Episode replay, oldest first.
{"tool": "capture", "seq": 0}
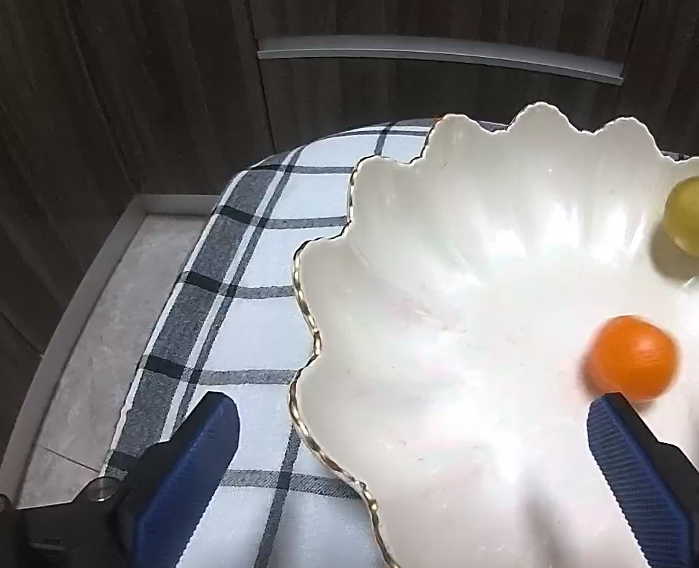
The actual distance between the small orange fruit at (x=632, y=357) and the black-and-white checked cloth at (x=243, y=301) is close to 0.199 meters.
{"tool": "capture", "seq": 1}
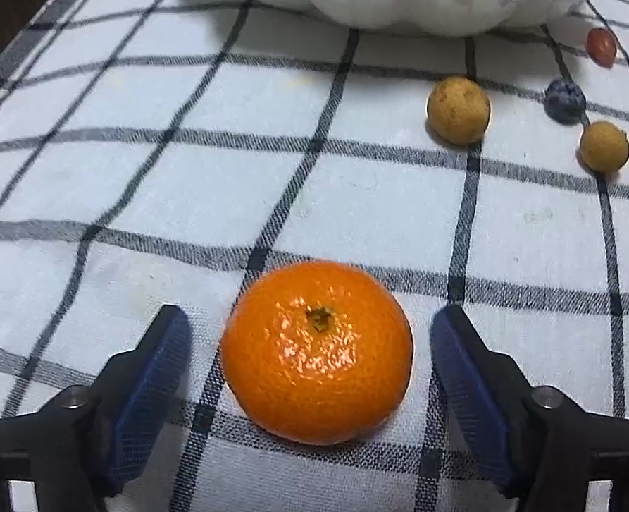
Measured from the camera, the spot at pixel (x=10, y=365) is 0.116 meters away.
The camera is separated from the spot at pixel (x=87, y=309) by 0.128 meters.
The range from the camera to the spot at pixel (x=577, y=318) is 0.124 meters.
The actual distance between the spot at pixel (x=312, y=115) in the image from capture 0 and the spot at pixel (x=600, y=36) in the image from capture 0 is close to 0.486 meters.
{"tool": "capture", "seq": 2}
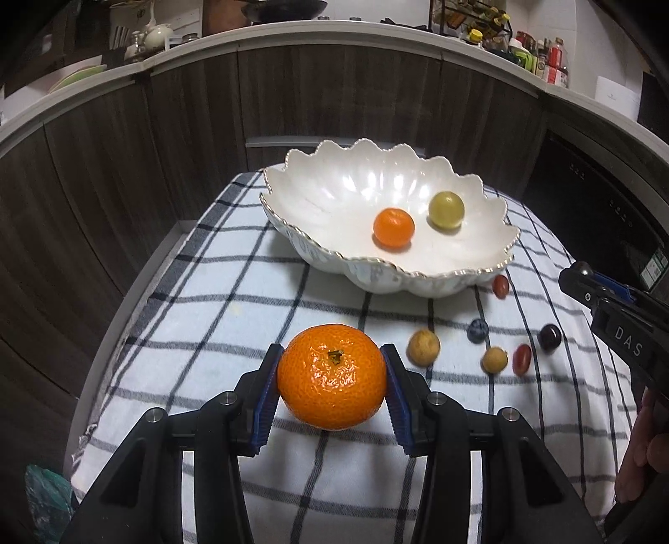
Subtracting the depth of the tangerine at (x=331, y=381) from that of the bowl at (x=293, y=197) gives 0.199 meters.
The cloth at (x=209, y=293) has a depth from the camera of 0.224 meters.
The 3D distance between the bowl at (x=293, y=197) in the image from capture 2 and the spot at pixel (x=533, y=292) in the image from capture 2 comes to 0.313 meters.
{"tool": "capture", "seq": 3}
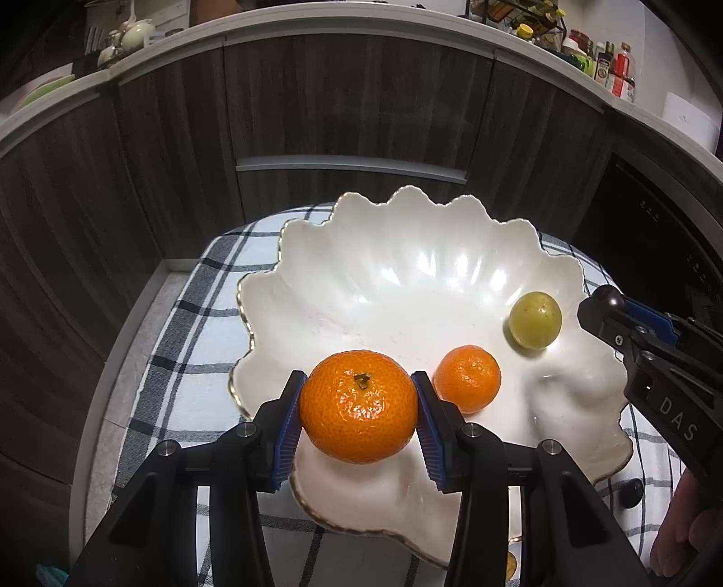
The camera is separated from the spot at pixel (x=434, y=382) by 0.172 meters.
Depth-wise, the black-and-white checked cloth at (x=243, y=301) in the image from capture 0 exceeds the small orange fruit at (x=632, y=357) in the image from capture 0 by 0.081 meters.
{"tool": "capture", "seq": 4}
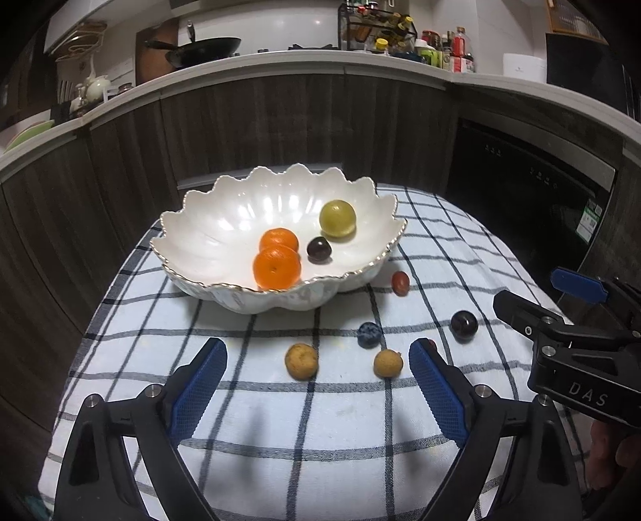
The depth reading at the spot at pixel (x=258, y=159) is 0.718 meters.
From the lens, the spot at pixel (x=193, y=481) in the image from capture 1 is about 0.104 meters away.
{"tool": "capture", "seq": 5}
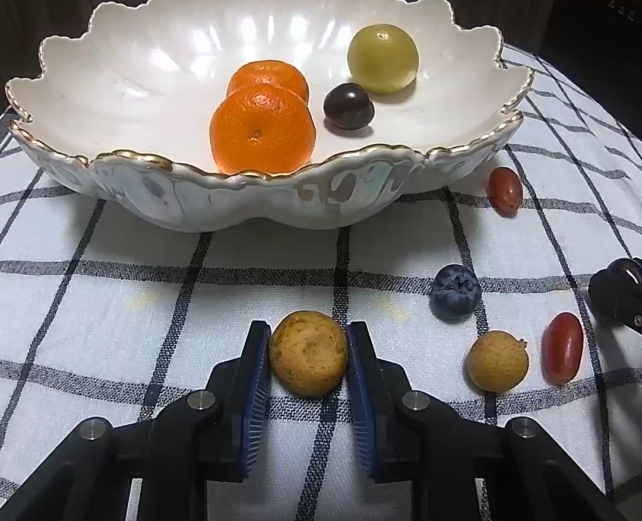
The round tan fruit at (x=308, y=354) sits 0.104 meters from the camera.
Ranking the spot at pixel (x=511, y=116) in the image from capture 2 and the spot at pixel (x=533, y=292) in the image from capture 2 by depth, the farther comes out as the spot at pixel (x=511, y=116) in the image from capture 2.
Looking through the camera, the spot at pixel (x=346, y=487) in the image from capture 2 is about 0.125 meters away.
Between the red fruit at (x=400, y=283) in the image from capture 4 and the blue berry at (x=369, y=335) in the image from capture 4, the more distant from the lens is the red fruit.
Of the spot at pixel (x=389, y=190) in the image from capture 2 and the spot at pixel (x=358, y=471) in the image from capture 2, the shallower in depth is the spot at pixel (x=358, y=471) in the image from capture 2.
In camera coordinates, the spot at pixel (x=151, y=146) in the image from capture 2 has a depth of 0.669 meters.
